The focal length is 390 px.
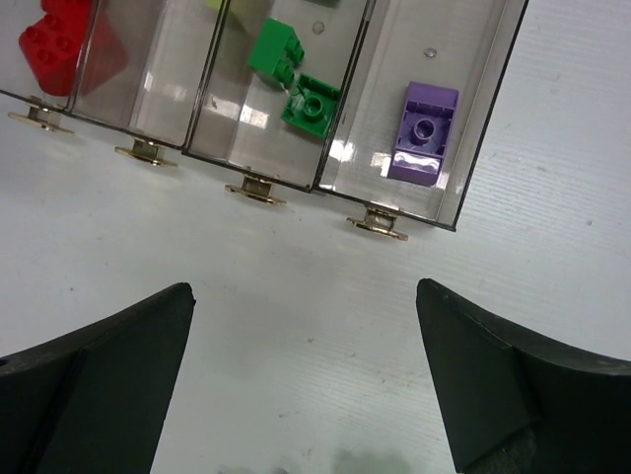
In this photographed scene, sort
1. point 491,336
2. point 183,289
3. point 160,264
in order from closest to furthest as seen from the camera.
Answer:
point 491,336, point 183,289, point 160,264

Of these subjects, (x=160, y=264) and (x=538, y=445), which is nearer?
(x=538, y=445)

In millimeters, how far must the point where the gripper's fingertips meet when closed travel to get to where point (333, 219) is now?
132

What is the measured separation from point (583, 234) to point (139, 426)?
27.3cm

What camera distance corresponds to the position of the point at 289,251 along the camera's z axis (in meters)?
0.282

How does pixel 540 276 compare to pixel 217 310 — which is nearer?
pixel 540 276

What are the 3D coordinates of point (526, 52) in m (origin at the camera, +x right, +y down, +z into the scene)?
(0.137, -0.122, 0.251)

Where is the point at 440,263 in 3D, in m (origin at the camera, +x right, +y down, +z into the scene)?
(0.084, 0.016, 0.267)

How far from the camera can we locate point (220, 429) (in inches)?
11.72

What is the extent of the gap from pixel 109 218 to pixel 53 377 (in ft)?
0.844

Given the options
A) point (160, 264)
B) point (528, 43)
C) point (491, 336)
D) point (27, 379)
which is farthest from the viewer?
point (160, 264)

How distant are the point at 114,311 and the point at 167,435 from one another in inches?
4.19

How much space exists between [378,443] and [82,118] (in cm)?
28.9

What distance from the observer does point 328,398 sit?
0.932ft

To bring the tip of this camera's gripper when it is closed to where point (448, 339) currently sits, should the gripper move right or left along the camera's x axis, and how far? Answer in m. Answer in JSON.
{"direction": "right", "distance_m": 0.043}

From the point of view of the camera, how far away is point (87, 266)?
306 millimetres

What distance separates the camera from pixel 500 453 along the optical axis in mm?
82

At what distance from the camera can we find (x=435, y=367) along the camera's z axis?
12.7cm

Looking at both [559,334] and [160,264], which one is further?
[160,264]

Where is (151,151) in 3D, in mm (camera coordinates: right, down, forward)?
(-107, -57, 250)

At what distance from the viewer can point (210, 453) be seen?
300 mm

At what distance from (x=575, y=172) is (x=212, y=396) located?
30.1 cm

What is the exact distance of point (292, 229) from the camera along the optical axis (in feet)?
0.920

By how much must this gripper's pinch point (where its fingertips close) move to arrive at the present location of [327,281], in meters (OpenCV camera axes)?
(0.013, 0.011, 0.130)

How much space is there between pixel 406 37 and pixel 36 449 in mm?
282

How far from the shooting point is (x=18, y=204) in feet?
1.021

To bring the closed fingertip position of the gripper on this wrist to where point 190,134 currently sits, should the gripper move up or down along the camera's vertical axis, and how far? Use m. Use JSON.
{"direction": "up", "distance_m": 0.080}
